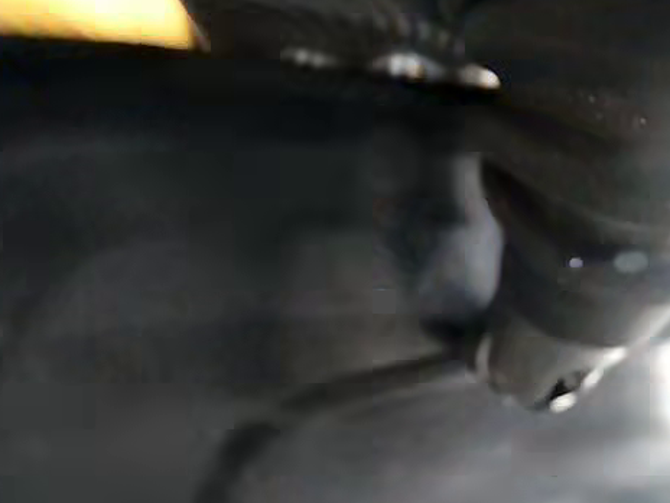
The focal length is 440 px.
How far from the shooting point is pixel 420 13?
75 millimetres

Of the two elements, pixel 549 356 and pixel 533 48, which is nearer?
pixel 533 48

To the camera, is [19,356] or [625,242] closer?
[625,242]

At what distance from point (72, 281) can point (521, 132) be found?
0.314ft

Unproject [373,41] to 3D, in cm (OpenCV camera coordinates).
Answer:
(0.8, -4.4, 9.4)

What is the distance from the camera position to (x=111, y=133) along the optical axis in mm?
102

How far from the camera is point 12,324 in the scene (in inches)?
3.95

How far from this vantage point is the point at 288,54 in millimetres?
103

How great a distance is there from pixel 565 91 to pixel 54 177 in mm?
100

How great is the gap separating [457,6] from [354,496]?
0.104 meters

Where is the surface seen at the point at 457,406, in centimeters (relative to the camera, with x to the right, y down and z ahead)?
(3.2, 4.0, 10.9)

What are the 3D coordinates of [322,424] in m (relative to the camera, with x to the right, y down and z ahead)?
(-0.003, 0.042, 0.105)

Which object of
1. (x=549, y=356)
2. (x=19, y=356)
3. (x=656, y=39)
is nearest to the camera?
(x=656, y=39)

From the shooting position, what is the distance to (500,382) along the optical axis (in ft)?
0.285

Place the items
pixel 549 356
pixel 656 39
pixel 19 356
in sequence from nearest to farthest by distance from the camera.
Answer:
pixel 656 39
pixel 549 356
pixel 19 356

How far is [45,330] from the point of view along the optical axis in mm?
101

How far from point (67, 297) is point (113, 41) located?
0.182ft

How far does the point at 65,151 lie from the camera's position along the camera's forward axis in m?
0.102

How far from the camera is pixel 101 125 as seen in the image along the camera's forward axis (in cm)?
10.2

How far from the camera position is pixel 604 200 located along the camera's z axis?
0.184ft

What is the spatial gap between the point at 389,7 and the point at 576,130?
0.044 meters

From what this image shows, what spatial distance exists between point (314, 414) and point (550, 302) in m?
0.063

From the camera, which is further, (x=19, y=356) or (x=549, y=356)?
(x=19, y=356)
